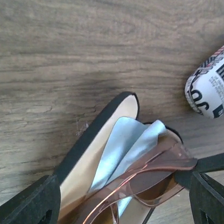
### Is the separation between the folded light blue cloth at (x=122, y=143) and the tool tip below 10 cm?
yes

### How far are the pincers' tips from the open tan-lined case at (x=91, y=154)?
Close to 7 cm.

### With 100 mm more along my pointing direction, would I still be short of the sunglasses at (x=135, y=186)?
no

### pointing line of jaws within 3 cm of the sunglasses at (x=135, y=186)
no

